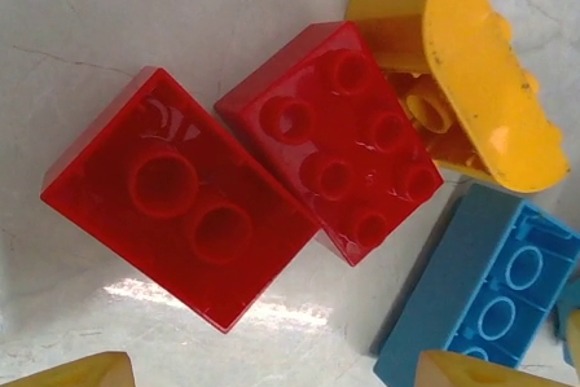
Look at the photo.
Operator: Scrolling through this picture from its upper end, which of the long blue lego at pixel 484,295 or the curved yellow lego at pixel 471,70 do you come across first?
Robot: The curved yellow lego
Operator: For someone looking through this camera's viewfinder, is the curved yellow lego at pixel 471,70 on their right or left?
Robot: Right
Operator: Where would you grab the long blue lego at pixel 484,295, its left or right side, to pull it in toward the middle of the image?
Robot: Left
